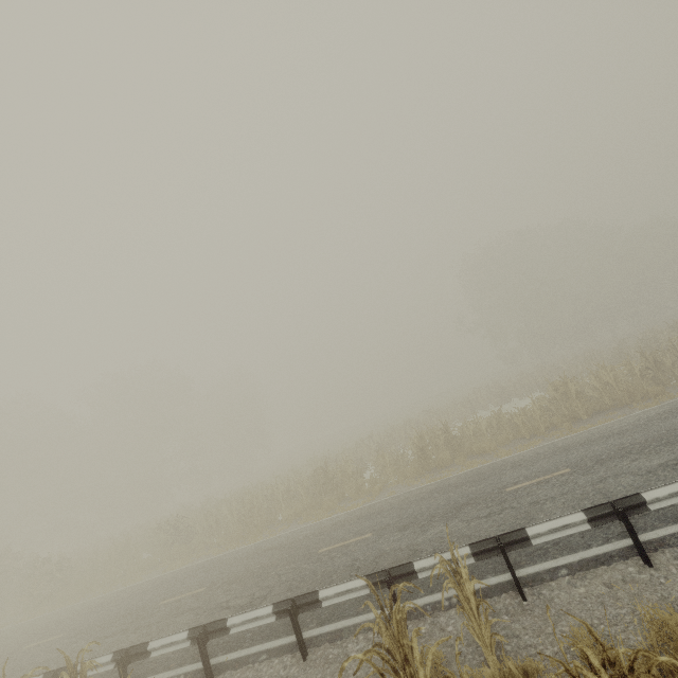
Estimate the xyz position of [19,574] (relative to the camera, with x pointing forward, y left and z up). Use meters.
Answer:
(22.42, 21.13, -15.59)

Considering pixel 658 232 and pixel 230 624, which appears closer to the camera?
pixel 230 624

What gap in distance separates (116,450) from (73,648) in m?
34.2

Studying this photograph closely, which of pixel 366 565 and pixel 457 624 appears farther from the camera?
pixel 366 565

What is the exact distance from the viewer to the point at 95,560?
20188mm

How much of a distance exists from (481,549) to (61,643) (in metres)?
14.1

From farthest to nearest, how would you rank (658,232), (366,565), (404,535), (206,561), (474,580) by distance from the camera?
(658,232) > (206,561) > (404,535) > (366,565) > (474,580)

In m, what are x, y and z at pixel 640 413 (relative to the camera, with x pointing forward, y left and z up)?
(11.84, -10.53, -2.61)

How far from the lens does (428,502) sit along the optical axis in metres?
10.9

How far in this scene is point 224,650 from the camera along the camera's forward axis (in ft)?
23.8

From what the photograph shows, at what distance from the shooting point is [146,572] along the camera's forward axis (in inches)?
685

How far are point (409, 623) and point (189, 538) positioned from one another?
1792cm

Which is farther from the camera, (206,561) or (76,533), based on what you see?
(76,533)

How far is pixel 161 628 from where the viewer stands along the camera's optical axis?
368 inches

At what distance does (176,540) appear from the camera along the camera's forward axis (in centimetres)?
1983

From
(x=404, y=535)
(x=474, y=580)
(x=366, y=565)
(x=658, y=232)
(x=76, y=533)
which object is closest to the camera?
(x=474, y=580)

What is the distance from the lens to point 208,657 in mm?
6699

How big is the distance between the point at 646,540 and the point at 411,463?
11.1 meters
